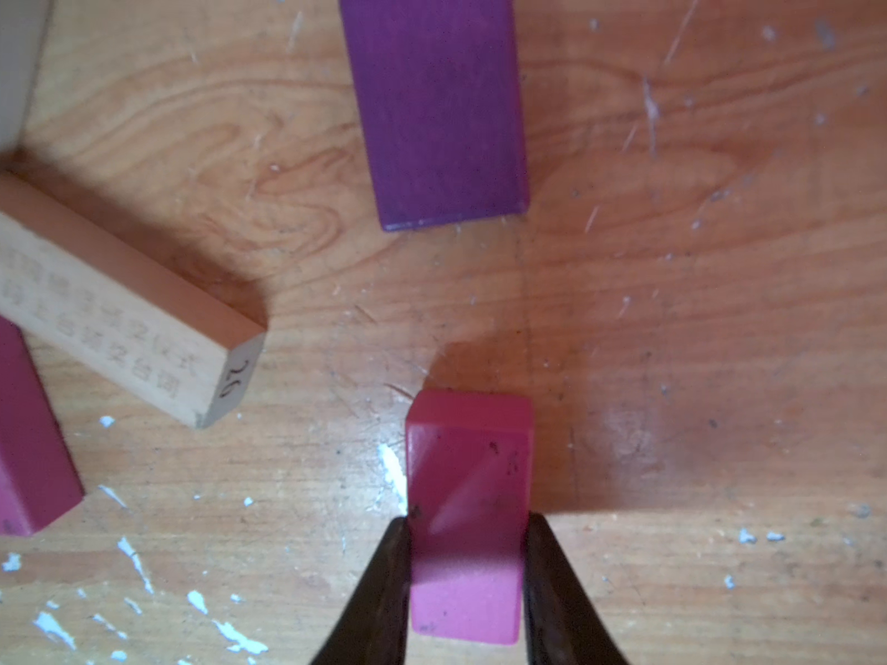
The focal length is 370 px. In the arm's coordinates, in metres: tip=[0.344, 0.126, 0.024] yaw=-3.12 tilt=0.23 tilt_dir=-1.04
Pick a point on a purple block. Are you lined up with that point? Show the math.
Purple block: pixel (433, 51)
Spot straight below the gripper: (471, 536)
Gap right in the picture ~ -0.006 m
Gap up in the picture ~ 0.099 m
Picture right, in the arm's axes = (cos(yaw), sin(yaw)) = (cos(-3.12), sin(-3.12)) = (-1.000, -0.022)
Picture up, in the arm's axes = (-sin(yaw), cos(yaw)) = (0.022, -1.000)
Move = gap right * picture right + gap up * picture up = -0.006 * (-1.000, -0.022) + 0.099 * (0.022, -1.000) = (0.008, -0.099) m
Goal = tip + move = (0.344, 0.126) + (0.008, -0.099) = (0.352, 0.027) m
Distance to move = sqrt(0.008**2 + (-0.099)**2) = 0.099 m
Lined up (within 0.02 m)? 0.099 >= 0.02, so no
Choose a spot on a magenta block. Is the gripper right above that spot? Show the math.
Magenta block: pixel (467, 430)
Spot straight below the gripper: (471, 536)
Gap right in the picture ~ 0.000 m
Gap up in the picture ~ 0.033 m
Picture right, in the arm's axes = (cos(yaw), sin(yaw)) = (cos(-3.12), sin(-3.12)) = (-1.000, -0.022)
Picture up, in the arm's axes = (-sin(yaw), cos(yaw)) = (0.022, -1.000)
Move = gap right * picture right + gap up * picture up = 0.000 * (-1.000, -0.022) + 0.033 * (0.022, -1.000) = (0.001, -0.033) m
Goal = tip + move = (0.344, 0.126) + (0.001, -0.033) = (0.345, 0.093) m
Distance to move = sqrt(0.001**2 + (-0.033)**2) = 0.033 m
Lined up (within 0.02 m)? 0.033 >= 0.02, so no
